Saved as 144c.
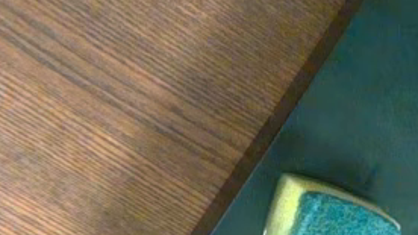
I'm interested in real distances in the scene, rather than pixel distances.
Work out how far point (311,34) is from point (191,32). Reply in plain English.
Looks like 6.0 centimetres.
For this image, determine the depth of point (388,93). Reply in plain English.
Close to 25.2 centimetres.
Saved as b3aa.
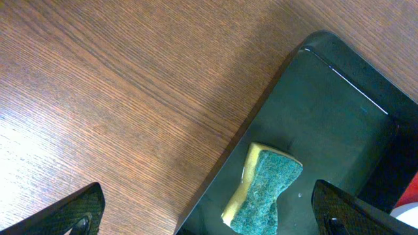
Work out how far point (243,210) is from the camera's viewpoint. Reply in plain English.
21.7 centimetres, roughly.
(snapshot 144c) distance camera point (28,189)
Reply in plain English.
22.5 centimetres or so.
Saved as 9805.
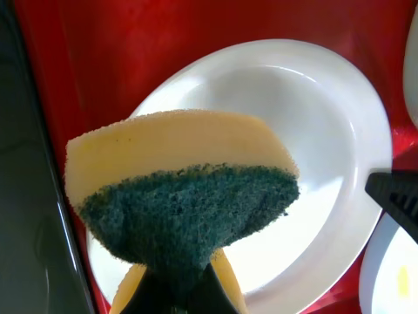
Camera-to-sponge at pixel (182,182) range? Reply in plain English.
I'd estimate 6.4 centimetres.
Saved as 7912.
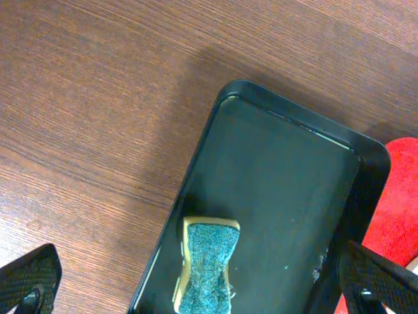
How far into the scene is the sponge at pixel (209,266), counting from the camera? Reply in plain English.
Depth: 26.7 centimetres.
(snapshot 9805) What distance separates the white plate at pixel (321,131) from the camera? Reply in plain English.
That's 18.0 centimetres.
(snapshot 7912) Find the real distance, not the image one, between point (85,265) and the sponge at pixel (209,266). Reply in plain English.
Around 12.6 centimetres, point to point.
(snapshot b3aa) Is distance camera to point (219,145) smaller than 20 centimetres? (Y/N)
N
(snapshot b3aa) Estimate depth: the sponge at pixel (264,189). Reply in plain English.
That's 21.7 centimetres.
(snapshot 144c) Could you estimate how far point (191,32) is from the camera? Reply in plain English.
That's 23.4 centimetres.
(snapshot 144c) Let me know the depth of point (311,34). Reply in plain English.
It's about 24.5 centimetres away.
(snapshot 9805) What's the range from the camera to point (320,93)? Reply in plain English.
Depth: 16.9 centimetres.
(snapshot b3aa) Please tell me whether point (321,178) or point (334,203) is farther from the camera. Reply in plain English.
The farther one is point (321,178).
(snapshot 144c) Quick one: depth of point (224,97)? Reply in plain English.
About 23.9 centimetres from the camera.
